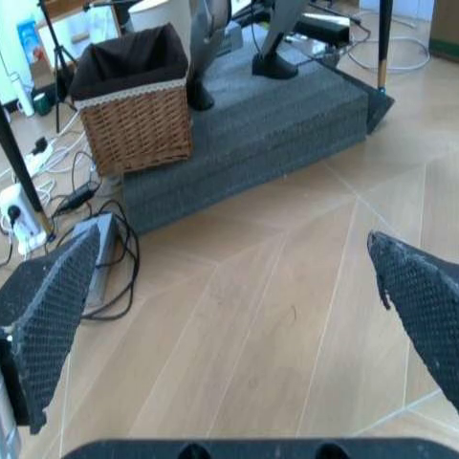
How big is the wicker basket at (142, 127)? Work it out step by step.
Real size ≈ 28.7 cm
Opposite edges: (88, 139), (189, 117)
Size in the image = √((189 - 88)² + (139 - 117)²) = 103 px
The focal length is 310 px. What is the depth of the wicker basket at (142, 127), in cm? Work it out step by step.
Depth = focal length · real size / size in the image = 310 · 28.7 / 103 = 86.4 cm
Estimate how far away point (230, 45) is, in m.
1.476
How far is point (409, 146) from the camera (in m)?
0.890
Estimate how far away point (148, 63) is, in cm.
115.5
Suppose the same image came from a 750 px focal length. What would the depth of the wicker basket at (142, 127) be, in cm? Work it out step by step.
Depth = focal length · real size / size in the image = 750 · 28.7 / 103 = 209.0 cm
